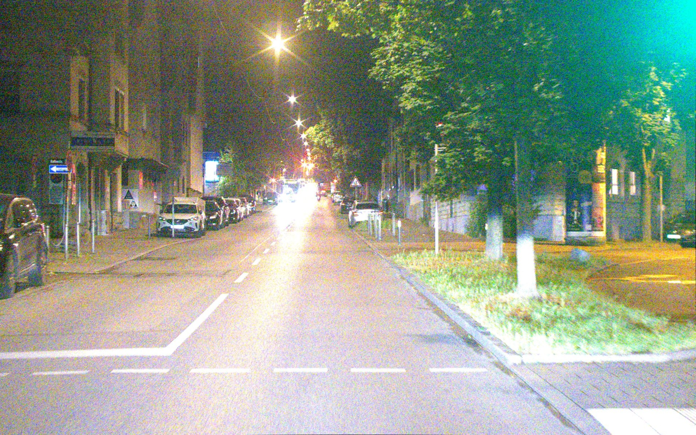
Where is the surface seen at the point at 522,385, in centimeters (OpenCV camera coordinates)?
(145, 140, 1017)

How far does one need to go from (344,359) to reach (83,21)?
28.8 meters

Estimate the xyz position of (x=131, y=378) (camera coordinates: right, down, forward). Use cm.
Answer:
(-182, 140, 1056)

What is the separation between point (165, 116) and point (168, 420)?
62.0 m

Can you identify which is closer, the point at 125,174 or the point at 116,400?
the point at 116,400

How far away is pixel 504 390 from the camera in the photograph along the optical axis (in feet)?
32.4

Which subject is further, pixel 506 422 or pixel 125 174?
pixel 125 174

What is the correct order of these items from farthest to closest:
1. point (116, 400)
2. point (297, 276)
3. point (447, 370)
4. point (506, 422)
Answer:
point (297, 276)
point (447, 370)
point (116, 400)
point (506, 422)

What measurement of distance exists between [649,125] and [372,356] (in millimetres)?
36861

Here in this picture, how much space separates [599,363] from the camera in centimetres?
1088

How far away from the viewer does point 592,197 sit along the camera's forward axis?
43.9 m

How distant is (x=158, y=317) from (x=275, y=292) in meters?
4.49

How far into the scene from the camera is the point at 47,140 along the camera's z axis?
148ft

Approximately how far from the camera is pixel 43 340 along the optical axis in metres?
13.6

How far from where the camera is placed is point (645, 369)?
10.7m

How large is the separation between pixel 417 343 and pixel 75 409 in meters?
4.91

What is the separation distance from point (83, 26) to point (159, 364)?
93.6 ft

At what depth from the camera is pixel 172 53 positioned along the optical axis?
234 ft

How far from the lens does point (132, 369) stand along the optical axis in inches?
434

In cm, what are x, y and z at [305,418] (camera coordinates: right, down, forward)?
(-28, 142, 867)

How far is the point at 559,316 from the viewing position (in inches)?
567

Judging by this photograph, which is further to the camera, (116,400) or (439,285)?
(439,285)

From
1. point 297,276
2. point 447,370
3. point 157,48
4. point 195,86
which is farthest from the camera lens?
point 195,86
